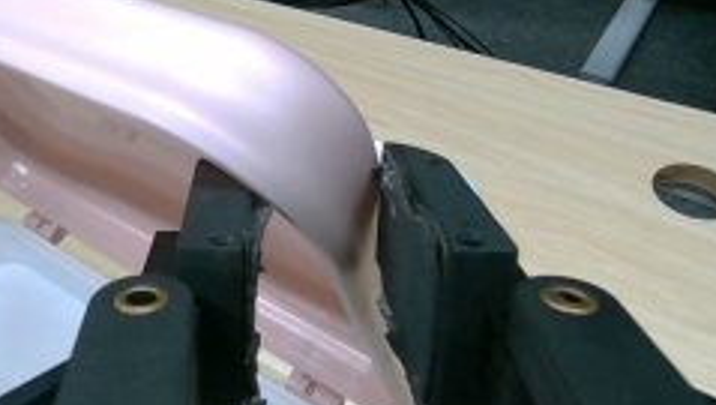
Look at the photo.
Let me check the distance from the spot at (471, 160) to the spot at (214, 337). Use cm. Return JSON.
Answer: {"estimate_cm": 41.9}
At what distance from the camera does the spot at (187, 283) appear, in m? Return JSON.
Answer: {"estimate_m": 0.073}
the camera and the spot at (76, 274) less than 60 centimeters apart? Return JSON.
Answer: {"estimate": true}
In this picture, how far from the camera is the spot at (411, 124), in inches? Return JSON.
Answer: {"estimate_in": 20.0}
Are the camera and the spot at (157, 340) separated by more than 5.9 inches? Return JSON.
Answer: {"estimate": false}
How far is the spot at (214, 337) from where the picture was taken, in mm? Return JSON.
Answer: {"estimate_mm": 75}
